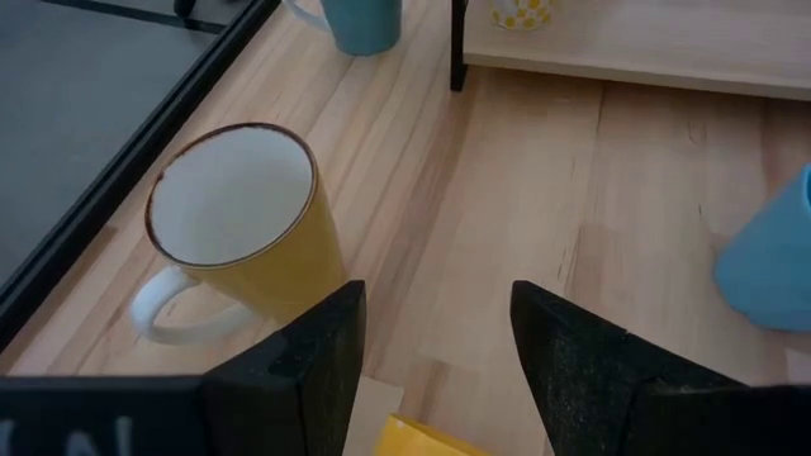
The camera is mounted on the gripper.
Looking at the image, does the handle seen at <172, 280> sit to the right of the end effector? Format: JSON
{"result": false}
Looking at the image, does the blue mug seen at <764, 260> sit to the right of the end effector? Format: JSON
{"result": true}
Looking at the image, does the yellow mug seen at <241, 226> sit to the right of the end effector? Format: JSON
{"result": false}
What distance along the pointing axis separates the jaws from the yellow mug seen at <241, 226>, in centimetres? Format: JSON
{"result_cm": 10.2}
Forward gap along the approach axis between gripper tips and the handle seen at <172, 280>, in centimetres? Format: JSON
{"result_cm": 9.5}
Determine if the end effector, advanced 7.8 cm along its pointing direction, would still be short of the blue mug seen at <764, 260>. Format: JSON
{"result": true}
